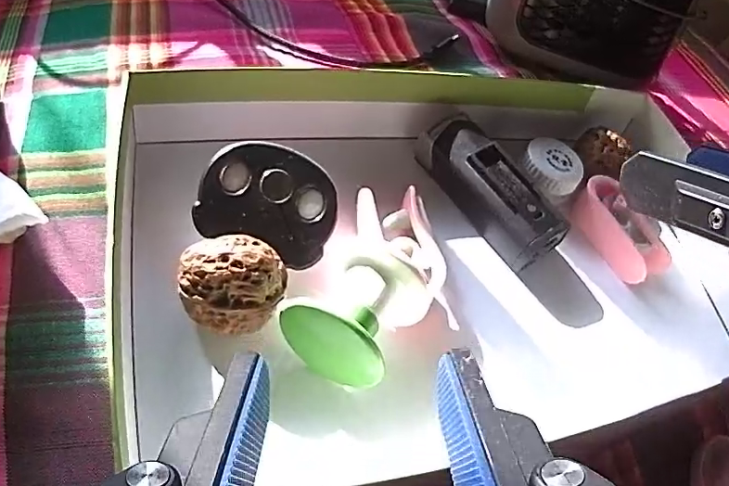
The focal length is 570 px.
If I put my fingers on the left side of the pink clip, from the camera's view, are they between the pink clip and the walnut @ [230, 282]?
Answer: yes
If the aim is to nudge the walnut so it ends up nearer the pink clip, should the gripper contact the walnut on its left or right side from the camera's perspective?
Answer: left
